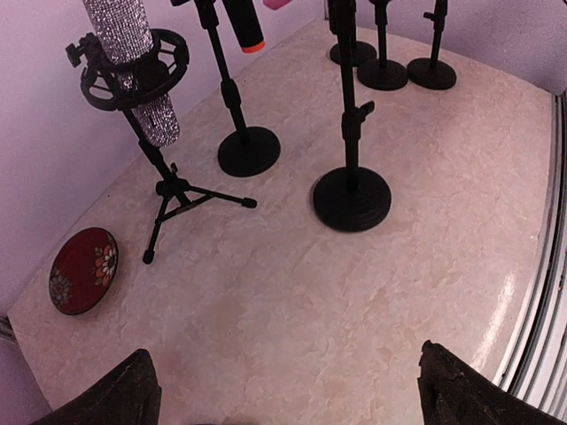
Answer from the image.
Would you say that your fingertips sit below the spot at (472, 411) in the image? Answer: no
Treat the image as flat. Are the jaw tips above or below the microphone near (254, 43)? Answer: below
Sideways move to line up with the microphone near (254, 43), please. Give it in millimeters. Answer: 37 to the left
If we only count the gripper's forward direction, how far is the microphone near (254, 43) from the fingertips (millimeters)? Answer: 353
